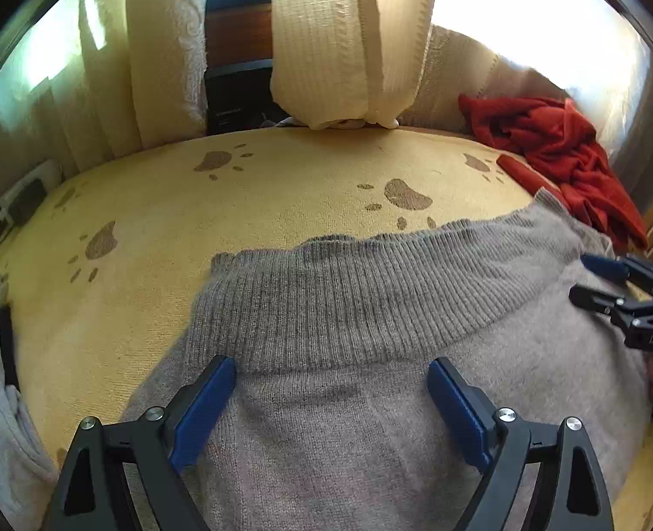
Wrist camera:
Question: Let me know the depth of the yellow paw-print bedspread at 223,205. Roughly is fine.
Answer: 0.19 meters or so.

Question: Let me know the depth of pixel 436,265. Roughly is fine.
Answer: 0.15 meters or so.

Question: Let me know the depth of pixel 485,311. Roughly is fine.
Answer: 0.13 meters or so.

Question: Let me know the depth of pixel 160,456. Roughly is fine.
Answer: 0.05 meters or so.

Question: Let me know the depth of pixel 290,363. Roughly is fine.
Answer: 0.11 meters or so.

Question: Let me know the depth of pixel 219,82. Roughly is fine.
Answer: 0.23 meters or so.

